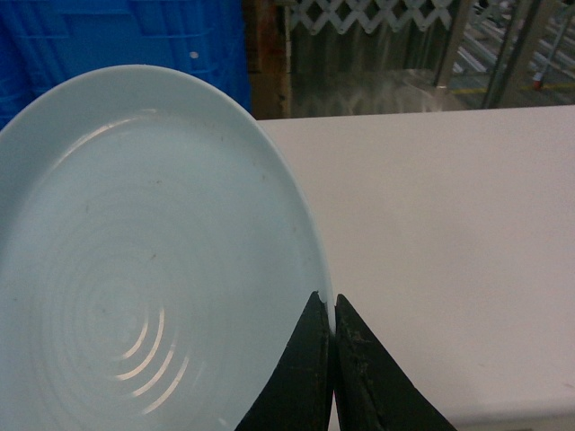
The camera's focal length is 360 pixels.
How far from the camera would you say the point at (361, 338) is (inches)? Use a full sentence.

The point at (361, 338) sits 3.1 in from the camera.

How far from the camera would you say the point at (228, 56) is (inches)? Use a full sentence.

The point at (228, 56) sits 25.2 in from the camera.

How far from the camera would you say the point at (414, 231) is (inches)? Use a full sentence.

The point at (414, 231) sits 17.0 in from the camera.

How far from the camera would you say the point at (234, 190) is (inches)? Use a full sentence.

The point at (234, 190) sits 4.8 in from the camera.

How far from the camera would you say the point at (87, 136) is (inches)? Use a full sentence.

The point at (87, 136) sits 5.8 in from the camera.

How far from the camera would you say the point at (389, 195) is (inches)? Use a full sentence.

The point at (389, 195) sits 19.0 in from the camera.

